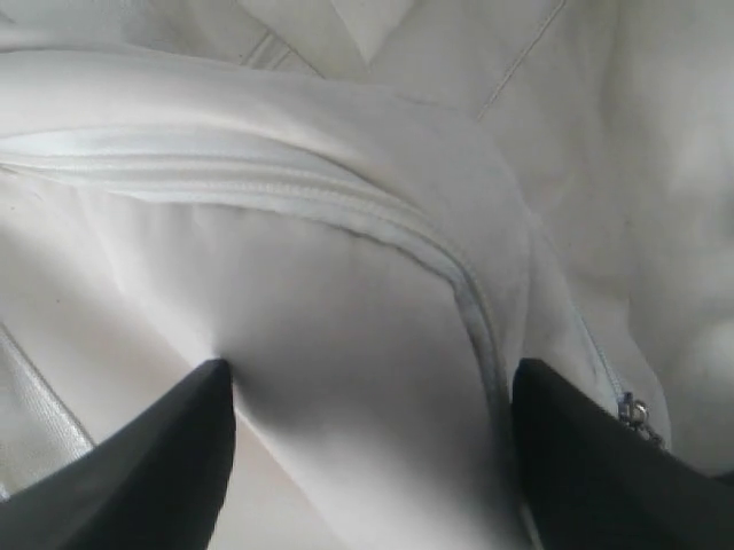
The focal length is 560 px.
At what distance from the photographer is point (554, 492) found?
97 millimetres

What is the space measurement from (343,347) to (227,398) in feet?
0.088

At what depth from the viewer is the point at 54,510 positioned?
67 millimetres

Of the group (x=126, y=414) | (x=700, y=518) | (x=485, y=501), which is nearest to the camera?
(x=700, y=518)

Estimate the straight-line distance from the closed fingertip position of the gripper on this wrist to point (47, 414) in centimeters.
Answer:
11.3

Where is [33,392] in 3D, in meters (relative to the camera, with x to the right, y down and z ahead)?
(-0.100, 0.043, 0.173)

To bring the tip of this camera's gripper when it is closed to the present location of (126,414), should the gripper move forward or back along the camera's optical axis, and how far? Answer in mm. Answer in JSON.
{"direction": "forward", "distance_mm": 52}

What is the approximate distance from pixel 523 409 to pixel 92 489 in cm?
7.5

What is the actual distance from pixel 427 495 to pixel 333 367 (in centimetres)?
2.9

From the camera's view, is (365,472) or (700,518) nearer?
(700,518)

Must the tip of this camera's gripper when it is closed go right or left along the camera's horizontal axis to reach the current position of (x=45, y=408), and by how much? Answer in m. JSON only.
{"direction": "left", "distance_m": 0.099}

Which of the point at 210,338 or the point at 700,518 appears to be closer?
the point at 700,518

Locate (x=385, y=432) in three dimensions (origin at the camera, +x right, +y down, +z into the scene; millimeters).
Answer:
(4, 34, 104)

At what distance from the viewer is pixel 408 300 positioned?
103mm

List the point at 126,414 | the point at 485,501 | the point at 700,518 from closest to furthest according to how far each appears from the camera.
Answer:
the point at 700,518 < the point at 485,501 < the point at 126,414

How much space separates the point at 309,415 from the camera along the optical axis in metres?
0.107

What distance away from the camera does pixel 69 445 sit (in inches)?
6.89

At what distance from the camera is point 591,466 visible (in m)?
0.083

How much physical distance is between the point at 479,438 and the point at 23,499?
7.1 centimetres

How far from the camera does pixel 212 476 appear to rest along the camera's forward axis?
0.344 ft

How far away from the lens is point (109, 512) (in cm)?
6.7

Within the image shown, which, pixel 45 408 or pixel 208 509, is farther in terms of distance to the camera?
pixel 45 408

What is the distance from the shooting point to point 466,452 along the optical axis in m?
0.103

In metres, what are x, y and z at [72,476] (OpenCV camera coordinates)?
(-0.039, 0.030, 0.075)

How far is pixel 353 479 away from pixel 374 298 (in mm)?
35

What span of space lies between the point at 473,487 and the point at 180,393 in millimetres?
55

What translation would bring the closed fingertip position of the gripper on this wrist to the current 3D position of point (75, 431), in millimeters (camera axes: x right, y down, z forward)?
(-90, 24, 55)
